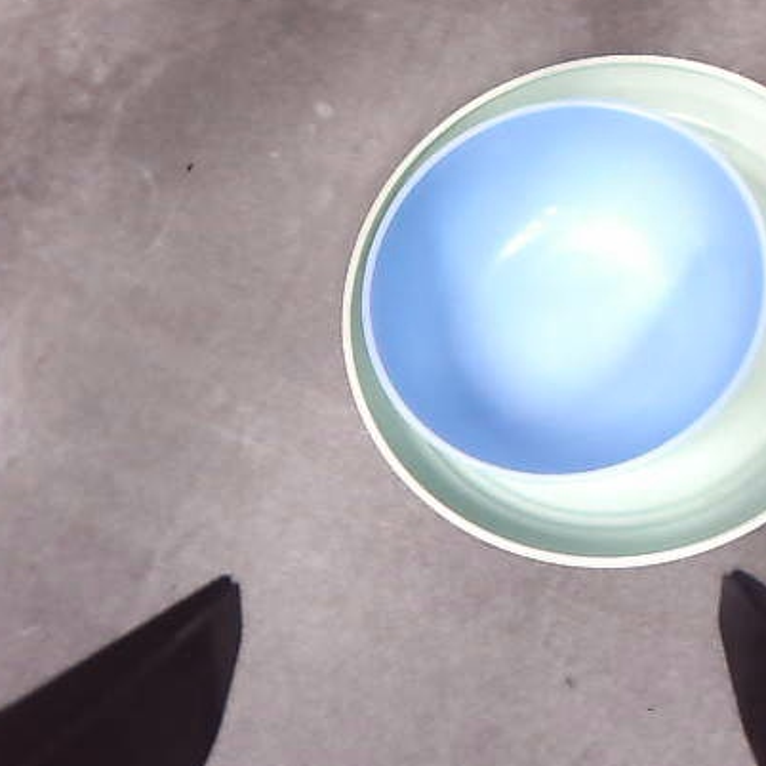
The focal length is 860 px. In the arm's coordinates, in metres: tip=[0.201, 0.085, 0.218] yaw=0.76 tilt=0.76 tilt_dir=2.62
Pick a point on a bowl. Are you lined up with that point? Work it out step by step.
Bowl: pixel (564, 282)
Spot straight below the gripper: (624, 671)
Gap right in the image ≈ -0.016 m
Gap up in the image ≈ 0.150 m
Image right, in the arm's axes = (cos(yaw), sin(yaw)) = (cos(0.76), sin(0.76)) = (0.725, 0.689)
Image up, in the arm's axes = (-sin(yaw), cos(yaw)) = (-0.689, 0.725)
Move = gap right × image right + gap up × image up = -0.016 × (0.725, 0.689) + 0.150 × (-0.689, 0.725) = (-0.115, 0.098) m
Target = tip + move = (0.201, 0.085) + (-0.115, 0.098) = (0.086, 0.183) m
Distance to move = √((-0.115)² + 0.098²) = 0.151 m
Lined up (within 0.02 m)? 0.151 ≥ 0.02, so no
